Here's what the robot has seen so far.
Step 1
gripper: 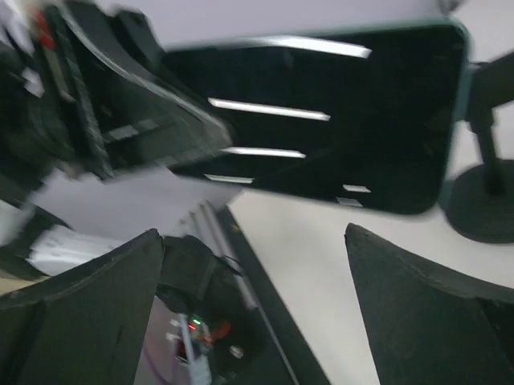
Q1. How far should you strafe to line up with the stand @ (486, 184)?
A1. right: 10.3 inches

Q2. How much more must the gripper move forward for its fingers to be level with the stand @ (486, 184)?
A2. 6.0 inches

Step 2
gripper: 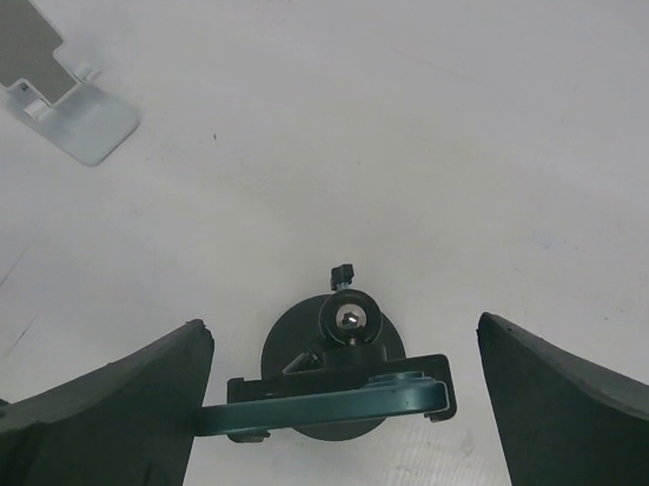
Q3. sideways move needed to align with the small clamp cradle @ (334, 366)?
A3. left: 0.2 inches

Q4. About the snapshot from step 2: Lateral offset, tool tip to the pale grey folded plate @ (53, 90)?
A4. left: 9.5 inches

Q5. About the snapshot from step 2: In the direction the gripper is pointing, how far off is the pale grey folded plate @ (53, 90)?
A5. 10.7 inches

